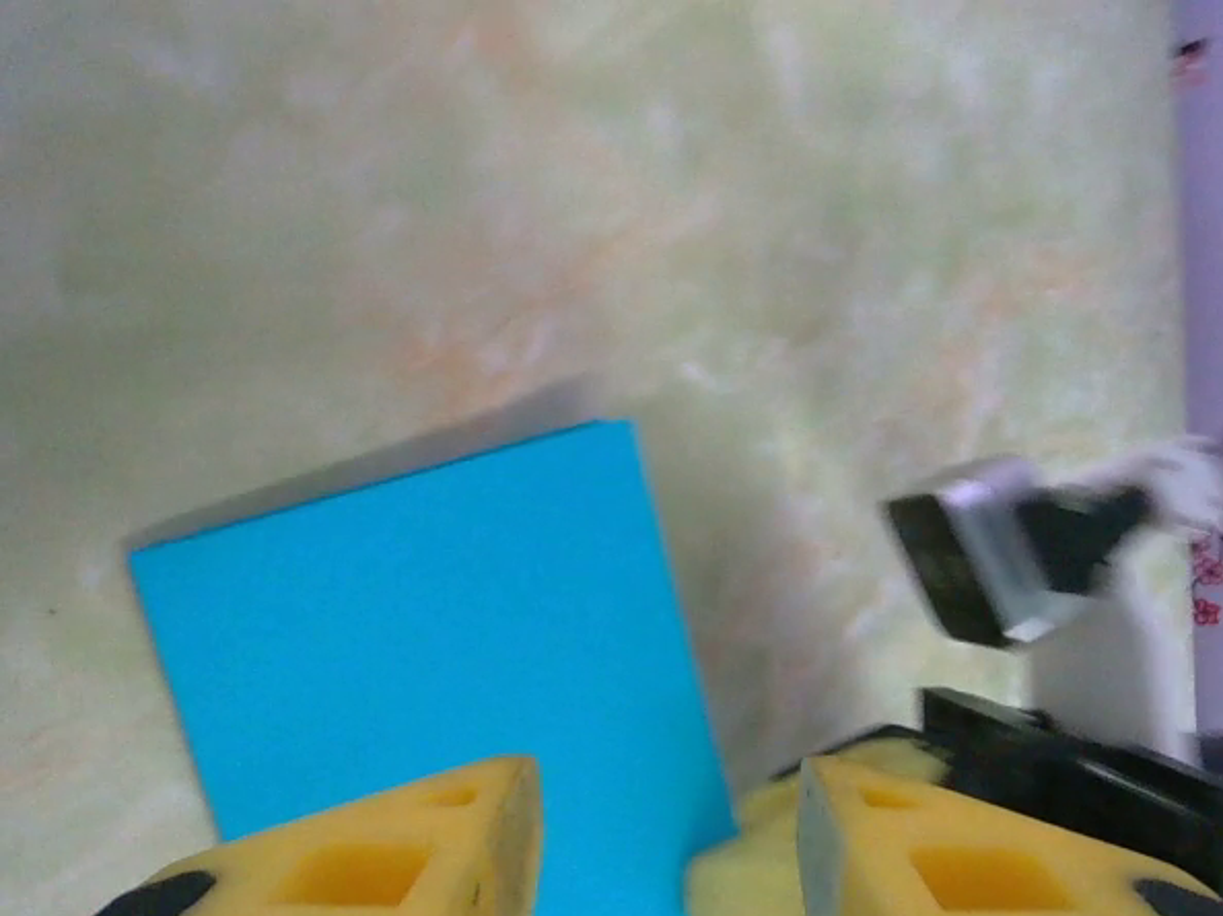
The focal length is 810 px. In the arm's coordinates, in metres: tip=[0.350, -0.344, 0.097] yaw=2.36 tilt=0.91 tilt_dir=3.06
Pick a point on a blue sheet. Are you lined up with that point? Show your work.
Blue sheet: at (367, 639)
Spot straight below the gripper: (385, 656)
Gap right in the image ≈ -0.003 m
Gap up in the image ≈ 0.003 m
Image right, in the arm's axes = (cos(yaw), sin(yaw)) = (cos(2.36), sin(2.36)) = (-0.710, 0.704)
Image up, in the arm's axes = (-sin(yaw), cos(yaw)) = (-0.704, -0.710)
Move = gap right · image right + gap up · image up = -0.003 · (-0.710, 0.704) + 0.003 · (-0.704, -0.710) = (0.000, -0.004) m
Goal = tip + move = (0.350, -0.344) + (0.000, -0.004) = (0.350, -0.348) m
Distance to move = √(0.000² + (-0.004)²) = 0.004 m
Lined up (within 0.02 m)? 0.004 < 0.02, so yes
